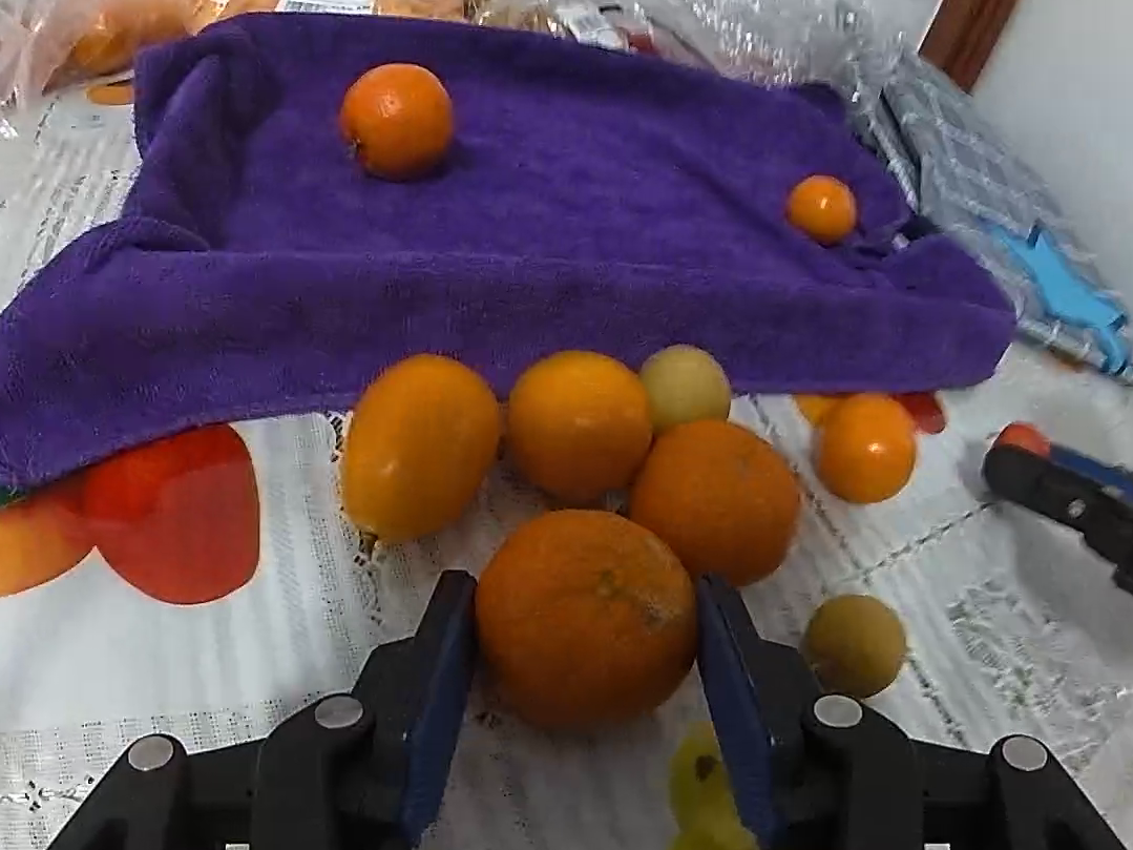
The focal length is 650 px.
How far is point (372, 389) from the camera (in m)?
0.128
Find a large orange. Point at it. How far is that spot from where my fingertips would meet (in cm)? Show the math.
Where the fingertips would meet: pixel (585, 591), depth ≈ 13.1 cm
Large orange: pixel (582, 603), depth ≈ 10.0 cm
Ahead = object depth - fingertip depth = 10.0 - 13.1 = -3.1 cm
Right of the fingertips ≈ 0.0 cm
Down from the fingertips ≈ -0.6 cm
Distance = √(ahead² + right² + down²) = √((-3.1)² + 0.0² + (-0.6)²) = 3.2 cm
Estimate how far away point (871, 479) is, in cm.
17.0
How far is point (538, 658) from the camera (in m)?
0.099
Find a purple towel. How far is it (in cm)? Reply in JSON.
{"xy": [605, 205], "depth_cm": 24.4}
